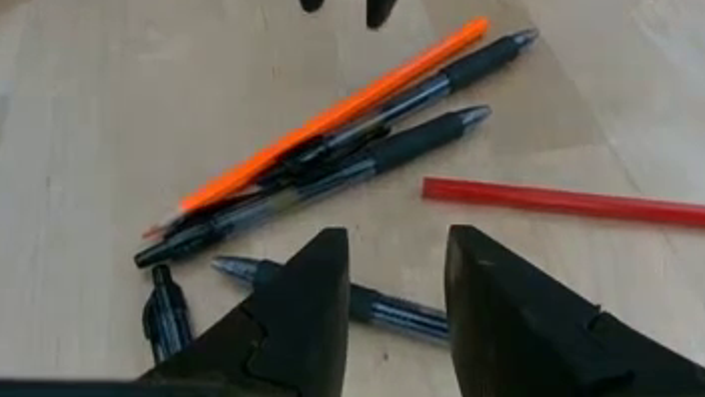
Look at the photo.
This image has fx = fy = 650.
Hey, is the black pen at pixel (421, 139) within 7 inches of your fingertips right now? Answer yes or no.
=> Yes.
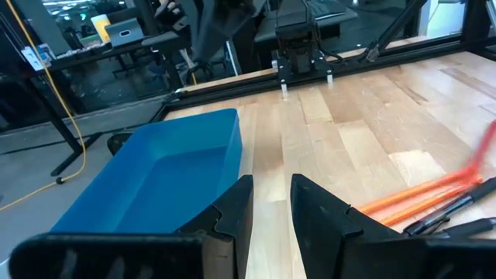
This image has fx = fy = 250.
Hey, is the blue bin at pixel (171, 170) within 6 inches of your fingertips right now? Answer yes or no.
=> No.
